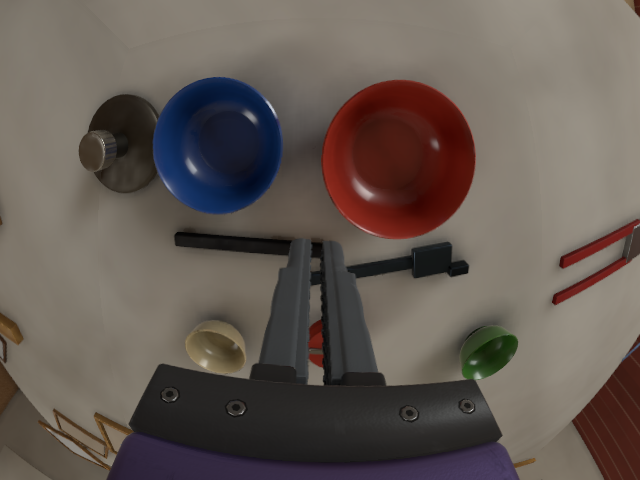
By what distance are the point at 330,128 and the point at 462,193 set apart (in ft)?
0.391

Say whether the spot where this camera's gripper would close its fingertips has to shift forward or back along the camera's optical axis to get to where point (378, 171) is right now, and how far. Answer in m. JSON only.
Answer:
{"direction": "forward", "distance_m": 0.080}

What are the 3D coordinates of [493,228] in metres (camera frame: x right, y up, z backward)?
(0.198, 0.013, -0.282)

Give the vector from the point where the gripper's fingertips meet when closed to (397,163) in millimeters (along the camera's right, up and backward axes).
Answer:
(73, 77, -77)

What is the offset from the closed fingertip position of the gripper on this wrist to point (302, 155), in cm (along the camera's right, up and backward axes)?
(-1.3, 8.4, -7.9)

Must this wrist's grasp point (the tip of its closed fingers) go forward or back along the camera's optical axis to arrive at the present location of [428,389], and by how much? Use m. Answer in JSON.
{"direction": "back", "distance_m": 0.110}

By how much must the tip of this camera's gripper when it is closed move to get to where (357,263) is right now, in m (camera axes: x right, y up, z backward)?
(0.042, -0.017, -0.126)

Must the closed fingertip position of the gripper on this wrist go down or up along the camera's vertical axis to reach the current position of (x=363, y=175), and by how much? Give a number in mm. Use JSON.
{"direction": "up", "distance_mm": 66}

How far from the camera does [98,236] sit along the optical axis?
27.2 cm

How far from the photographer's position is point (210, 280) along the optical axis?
0.979ft

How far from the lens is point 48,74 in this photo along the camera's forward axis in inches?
7.20

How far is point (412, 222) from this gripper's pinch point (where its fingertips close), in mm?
107

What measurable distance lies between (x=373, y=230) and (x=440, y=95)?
11.8cm

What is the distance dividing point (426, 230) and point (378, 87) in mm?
118

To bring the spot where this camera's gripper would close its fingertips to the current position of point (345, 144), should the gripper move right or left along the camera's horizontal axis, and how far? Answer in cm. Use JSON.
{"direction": "right", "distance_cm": 2.4}

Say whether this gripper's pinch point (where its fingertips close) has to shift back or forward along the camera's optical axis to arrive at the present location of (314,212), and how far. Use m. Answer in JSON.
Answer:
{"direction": "forward", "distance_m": 0.102}

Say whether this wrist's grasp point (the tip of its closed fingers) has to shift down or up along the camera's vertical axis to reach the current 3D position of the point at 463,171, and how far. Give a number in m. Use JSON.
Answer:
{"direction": "up", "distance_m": 0.064}

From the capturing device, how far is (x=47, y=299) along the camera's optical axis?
31.3cm

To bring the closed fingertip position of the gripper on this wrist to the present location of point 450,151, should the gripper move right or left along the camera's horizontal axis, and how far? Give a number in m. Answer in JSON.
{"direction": "right", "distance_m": 0.116}

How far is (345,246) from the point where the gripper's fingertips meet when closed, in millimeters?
121
